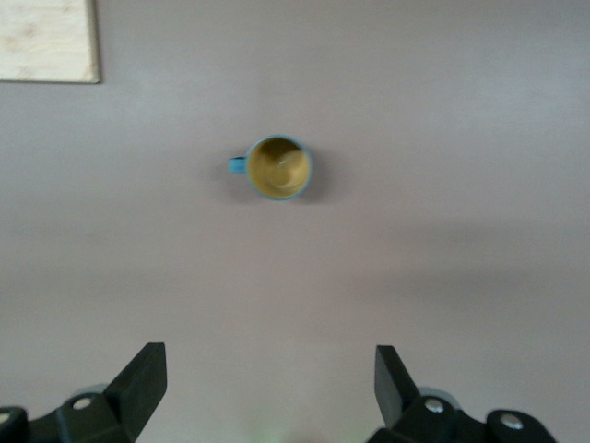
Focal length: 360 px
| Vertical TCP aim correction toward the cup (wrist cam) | Up. |
